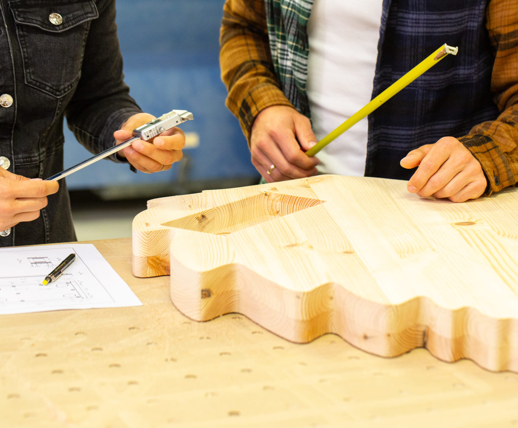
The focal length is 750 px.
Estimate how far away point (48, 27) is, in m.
0.90
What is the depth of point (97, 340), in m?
0.70
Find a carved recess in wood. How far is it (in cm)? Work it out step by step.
Location: (244, 213)
Opposite edges: (163, 224), (323, 201)
Apparent size = √((323 − 163)² + (224 − 201)²) = 162 px
Real size ≈ 19.0 cm
Depth = focal length × real size / apparent size = 750 × 19.0 / 162 = 88.0 cm
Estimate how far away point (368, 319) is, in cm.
69.5
